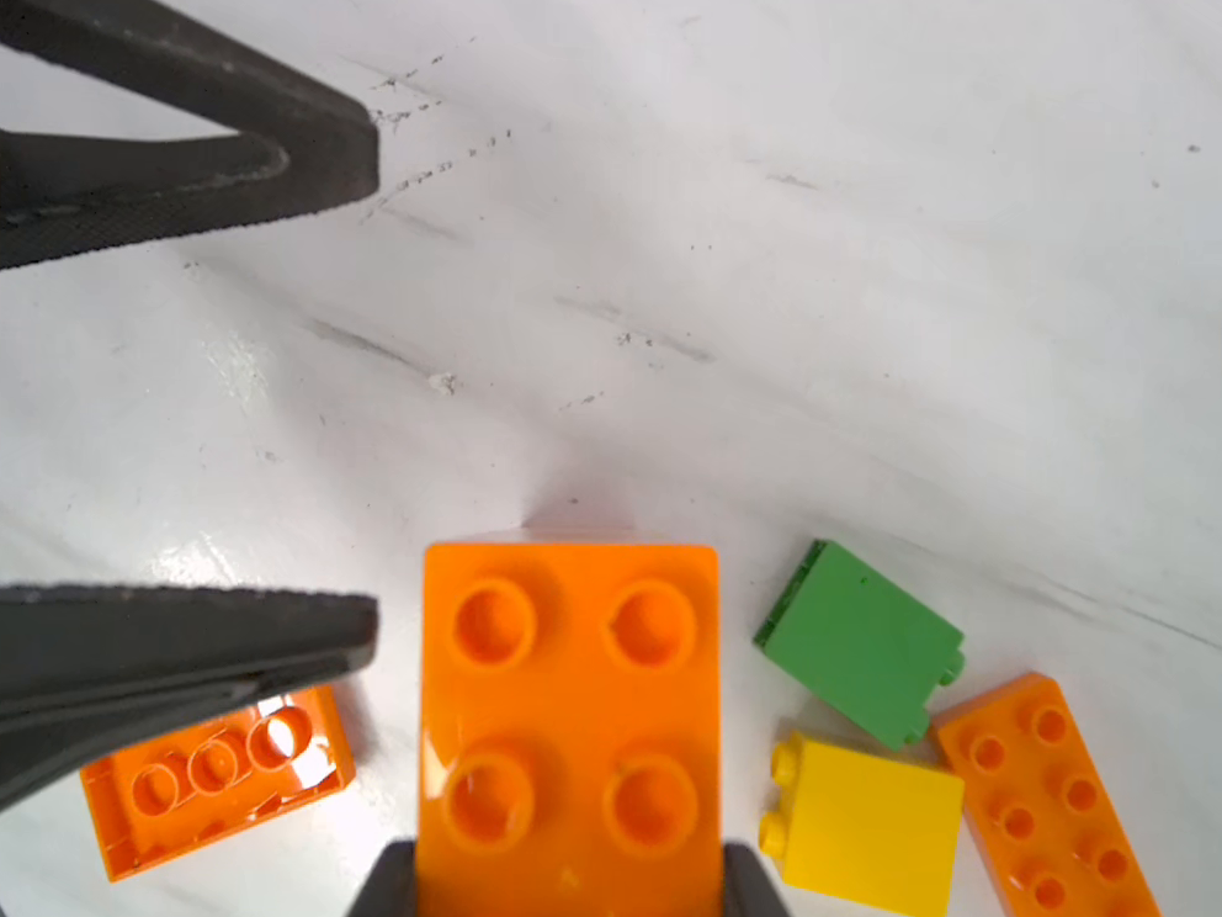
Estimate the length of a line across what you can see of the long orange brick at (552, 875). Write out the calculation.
Physical size ≈ 3.0 cm
Opposite edges: (418, 875), (721, 875)
Size in the image = 721 − 418 = 303 px
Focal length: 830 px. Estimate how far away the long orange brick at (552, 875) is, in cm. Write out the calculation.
Distance from the camera = focal length × physical size ÷ size in the image = 830 × 3.0 ÷ 303 = 8.2 cm
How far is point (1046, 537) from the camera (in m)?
0.215
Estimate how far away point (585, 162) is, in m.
0.230
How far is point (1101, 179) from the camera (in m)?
0.224
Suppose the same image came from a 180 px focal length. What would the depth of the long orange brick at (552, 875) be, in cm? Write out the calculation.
Distance from the camera = focal length × physical size ÷ size in the image = 180 × 3.0 ÷ 303 = 1.8 cm
